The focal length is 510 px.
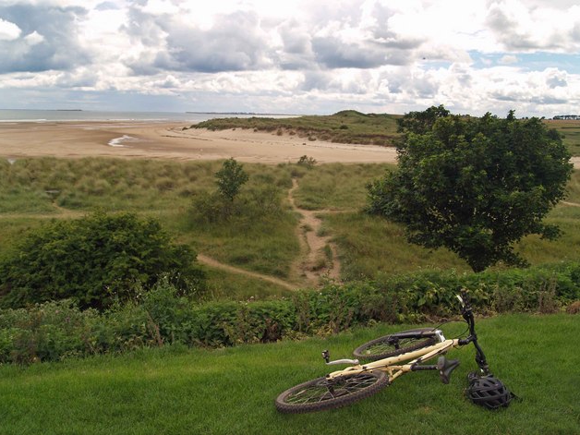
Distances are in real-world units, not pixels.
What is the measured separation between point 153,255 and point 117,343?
22.2 ft

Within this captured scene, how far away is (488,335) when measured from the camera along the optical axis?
6.85 metres

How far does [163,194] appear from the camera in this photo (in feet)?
91.1

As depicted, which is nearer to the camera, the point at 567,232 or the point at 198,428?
the point at 198,428

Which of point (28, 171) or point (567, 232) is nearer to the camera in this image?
point (567, 232)

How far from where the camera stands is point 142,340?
7019 mm

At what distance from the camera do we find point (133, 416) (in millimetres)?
4924

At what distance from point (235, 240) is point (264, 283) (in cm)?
399

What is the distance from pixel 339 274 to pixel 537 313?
912 centimetres

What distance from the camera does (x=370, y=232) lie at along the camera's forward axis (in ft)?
68.2

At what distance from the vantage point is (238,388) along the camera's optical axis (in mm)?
5471

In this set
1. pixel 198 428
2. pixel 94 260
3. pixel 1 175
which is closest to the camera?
pixel 198 428

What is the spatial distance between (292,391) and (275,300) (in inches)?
159

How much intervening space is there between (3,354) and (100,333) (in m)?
1.18

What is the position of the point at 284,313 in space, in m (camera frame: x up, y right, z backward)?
(-1.51, -0.08, -7.98)

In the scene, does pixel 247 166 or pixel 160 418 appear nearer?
pixel 160 418

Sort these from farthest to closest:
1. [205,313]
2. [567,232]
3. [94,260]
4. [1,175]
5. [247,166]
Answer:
[247,166] > [1,175] > [567,232] > [94,260] > [205,313]

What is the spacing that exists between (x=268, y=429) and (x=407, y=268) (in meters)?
13.4

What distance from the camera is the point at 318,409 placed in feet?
15.2

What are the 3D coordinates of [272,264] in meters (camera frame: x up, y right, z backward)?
(-1.61, -0.58, -17.39)

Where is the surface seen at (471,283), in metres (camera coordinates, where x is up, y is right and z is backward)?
(-1.17, 3.20, -8.95)

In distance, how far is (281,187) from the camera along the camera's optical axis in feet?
100

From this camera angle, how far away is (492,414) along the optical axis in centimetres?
481
